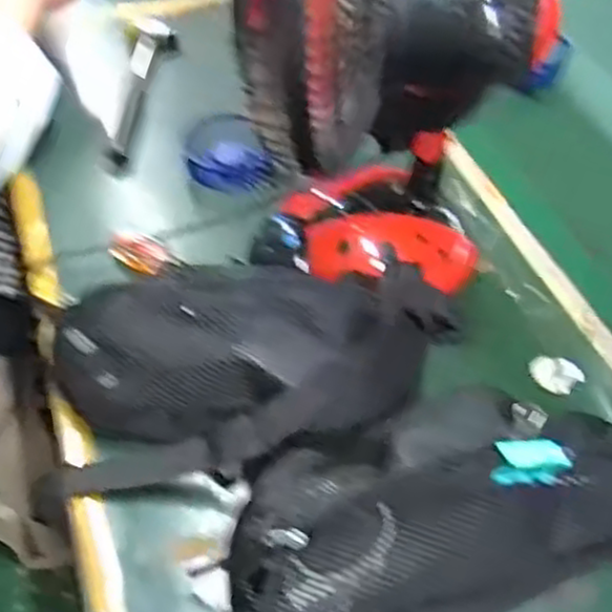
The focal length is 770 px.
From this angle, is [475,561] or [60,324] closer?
[475,561]

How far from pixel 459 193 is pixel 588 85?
0.39m

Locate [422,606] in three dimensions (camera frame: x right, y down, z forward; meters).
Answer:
(0.071, 0.182, 0.452)

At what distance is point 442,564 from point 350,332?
0.561ft

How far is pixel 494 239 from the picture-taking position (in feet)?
2.28

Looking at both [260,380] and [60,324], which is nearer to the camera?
[260,380]

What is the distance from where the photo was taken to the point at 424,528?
18.17 inches

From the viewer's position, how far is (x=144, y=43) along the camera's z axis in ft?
2.91

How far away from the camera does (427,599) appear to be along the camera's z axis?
453 mm

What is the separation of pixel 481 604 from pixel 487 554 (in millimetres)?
32

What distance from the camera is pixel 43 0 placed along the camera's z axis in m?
0.80

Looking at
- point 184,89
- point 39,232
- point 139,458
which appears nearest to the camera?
point 139,458

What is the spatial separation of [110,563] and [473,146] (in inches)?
24.68

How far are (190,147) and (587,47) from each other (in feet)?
1.77

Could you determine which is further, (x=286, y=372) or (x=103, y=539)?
(x=286, y=372)

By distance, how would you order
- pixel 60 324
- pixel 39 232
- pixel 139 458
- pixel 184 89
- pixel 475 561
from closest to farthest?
pixel 475 561 < pixel 139 458 < pixel 60 324 < pixel 39 232 < pixel 184 89

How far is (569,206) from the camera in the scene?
81.6 centimetres

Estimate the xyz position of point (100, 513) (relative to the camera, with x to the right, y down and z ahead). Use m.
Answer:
(-0.138, 0.140, 0.501)

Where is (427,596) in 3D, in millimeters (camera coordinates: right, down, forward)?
(74, 176, 453)

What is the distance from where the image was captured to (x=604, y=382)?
58.7 cm

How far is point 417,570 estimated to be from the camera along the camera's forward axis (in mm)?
455

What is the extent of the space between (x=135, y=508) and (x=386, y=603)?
0.19 meters

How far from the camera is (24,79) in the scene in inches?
29.49
